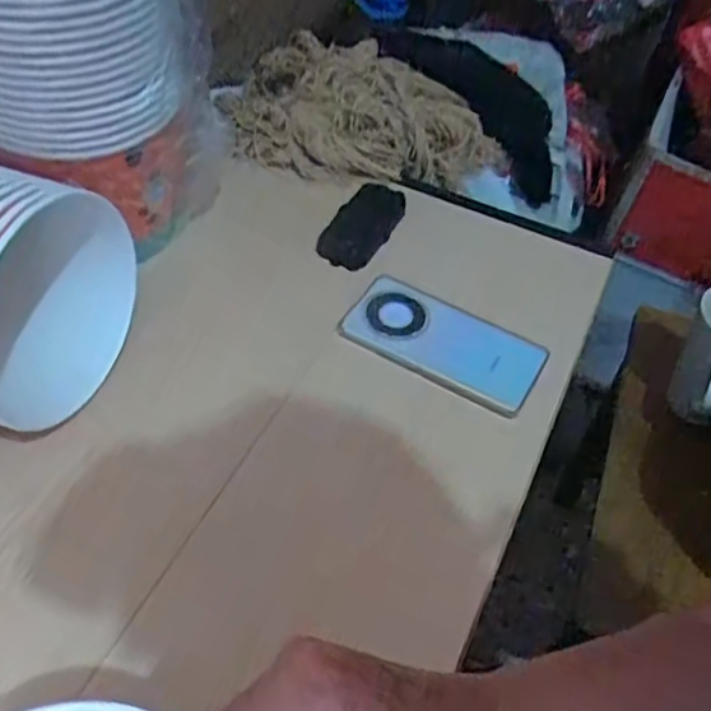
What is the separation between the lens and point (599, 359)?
1238mm

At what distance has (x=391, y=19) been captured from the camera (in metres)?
1.34

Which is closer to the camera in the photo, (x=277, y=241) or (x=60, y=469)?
(x=60, y=469)

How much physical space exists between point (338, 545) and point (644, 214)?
0.88 m

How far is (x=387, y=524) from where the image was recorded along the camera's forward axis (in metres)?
0.55

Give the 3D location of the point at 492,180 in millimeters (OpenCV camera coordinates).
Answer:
(156, -200, 824)

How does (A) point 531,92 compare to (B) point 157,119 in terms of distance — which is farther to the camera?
(A) point 531,92

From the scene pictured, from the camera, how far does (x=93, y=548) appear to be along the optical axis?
559 mm

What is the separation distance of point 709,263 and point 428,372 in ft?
2.73

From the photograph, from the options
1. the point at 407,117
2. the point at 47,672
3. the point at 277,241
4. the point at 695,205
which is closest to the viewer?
the point at 47,672

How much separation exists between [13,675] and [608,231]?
1083 mm

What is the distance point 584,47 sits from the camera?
4.649 feet

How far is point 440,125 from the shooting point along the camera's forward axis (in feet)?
2.53

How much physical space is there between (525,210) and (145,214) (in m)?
0.57

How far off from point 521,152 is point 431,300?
467 mm

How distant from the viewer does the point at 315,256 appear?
0.67 metres

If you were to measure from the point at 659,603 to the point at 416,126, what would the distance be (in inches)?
20.99

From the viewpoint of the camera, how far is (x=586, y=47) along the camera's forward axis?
142.3cm

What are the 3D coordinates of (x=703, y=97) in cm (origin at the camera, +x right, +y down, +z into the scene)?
(59.9, -44.4, 124.4)

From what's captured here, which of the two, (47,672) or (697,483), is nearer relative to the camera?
(47,672)

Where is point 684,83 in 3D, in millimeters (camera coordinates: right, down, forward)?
(542, -447, 1189)

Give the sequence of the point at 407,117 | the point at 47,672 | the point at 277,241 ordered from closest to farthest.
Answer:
the point at 47,672
the point at 277,241
the point at 407,117

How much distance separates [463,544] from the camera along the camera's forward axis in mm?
538
